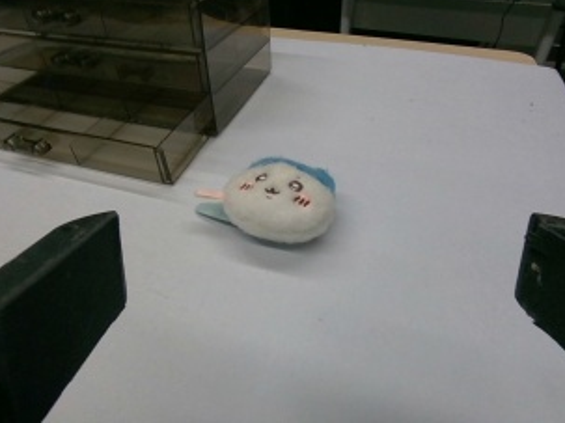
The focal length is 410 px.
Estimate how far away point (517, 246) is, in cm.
23.1
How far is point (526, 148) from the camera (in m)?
0.306
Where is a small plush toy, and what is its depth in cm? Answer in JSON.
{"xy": [276, 198], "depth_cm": 21.5}
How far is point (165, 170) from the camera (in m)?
0.270
